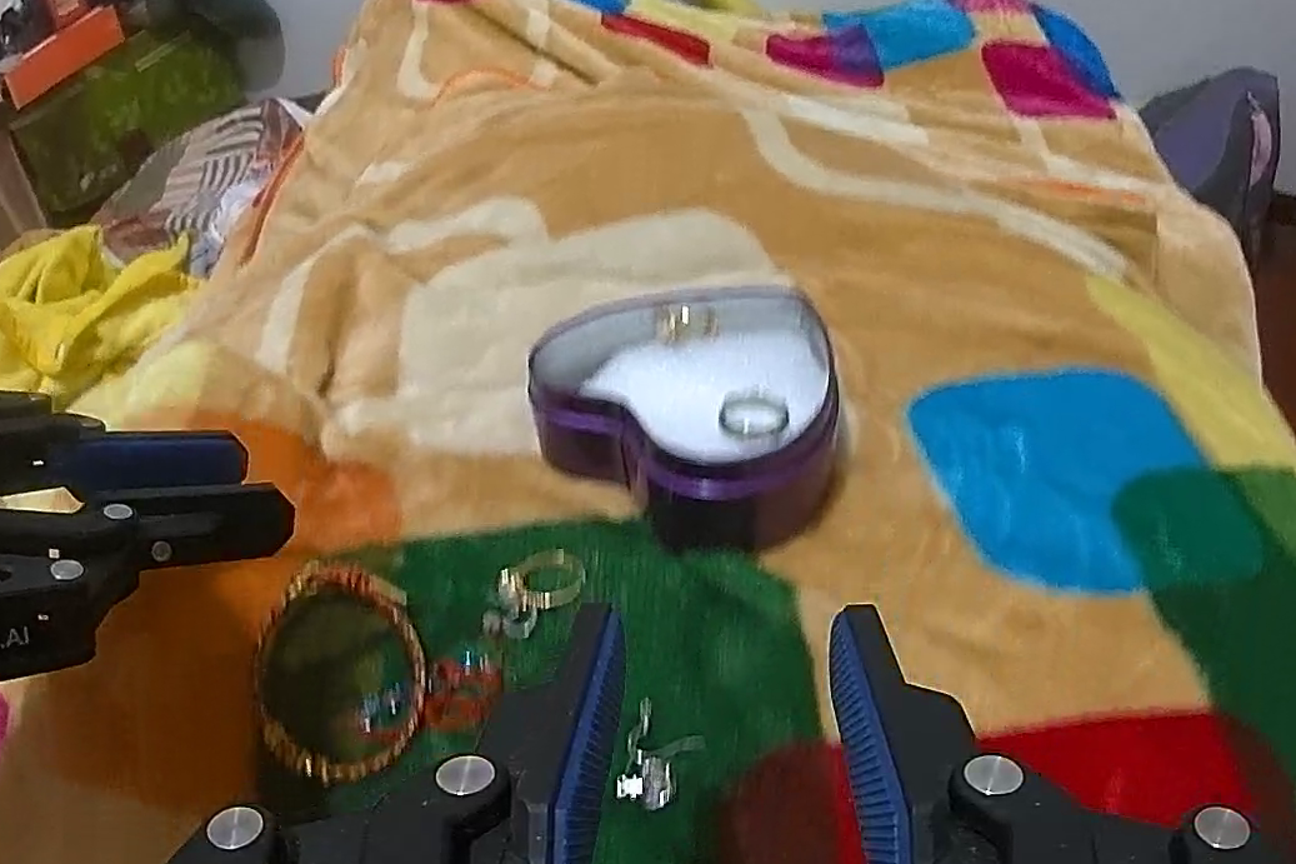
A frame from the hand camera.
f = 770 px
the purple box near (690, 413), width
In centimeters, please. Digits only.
9.5
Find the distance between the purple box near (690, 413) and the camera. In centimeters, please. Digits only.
24.0
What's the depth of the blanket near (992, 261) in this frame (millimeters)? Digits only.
321
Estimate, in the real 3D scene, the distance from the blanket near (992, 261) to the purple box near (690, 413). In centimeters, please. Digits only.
16.9
